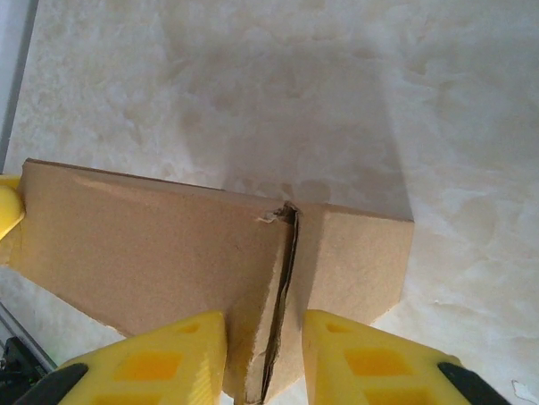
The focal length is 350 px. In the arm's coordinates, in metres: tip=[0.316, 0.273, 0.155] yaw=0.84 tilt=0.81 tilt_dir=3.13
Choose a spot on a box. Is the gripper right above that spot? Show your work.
Box: pixel (156, 245)
Going straight down, the gripper lands at: (264, 327)
Gap right in the picture ≈ -0.038 m
Gap up in the picture ≈ 0.022 m
Picture right, in the arm's axes = (cos(yaw), sin(yaw)) = (cos(0.84), sin(0.84)) = (0.667, 0.745)
Picture up, in the arm's axes = (-sin(yaw), cos(yaw)) = (-0.745, 0.667)
Move = gap right * picture right + gap up * picture up = -0.038 * (0.667, 0.745) + 0.022 * (-0.745, 0.667) = (-0.042, -0.014) m
Target = tip + move = (0.316, 0.273) + (-0.042, -0.014) = (0.274, 0.259) m
Distance to move = sqrt((-0.042)^2 + (-0.014)^2) = 0.044 m
Lined up (within 0.02 m)? 0.044 >= 0.02, so no
